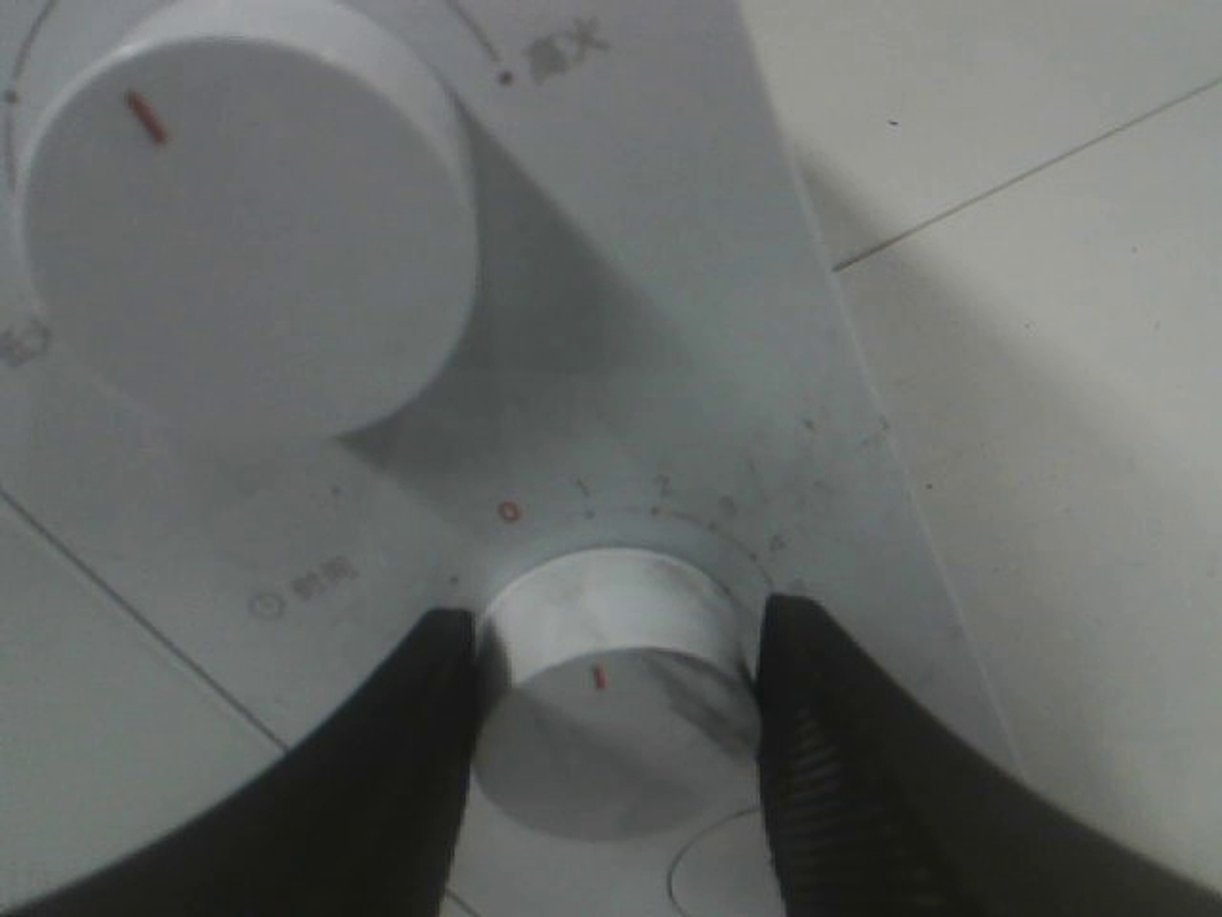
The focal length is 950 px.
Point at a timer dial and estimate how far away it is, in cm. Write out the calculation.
Position in the image: (606, 746)
Edge pixels: (617, 549), (617, 839)
Span in the image = 839 - 549 = 290 px
Actual span ≈ 3.6 cm
Distance = focal length * actual span / span in the image = 950 * 3.6 / 290 = 11.8 cm
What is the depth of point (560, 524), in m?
0.121
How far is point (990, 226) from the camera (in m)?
0.379
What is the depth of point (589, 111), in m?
0.095
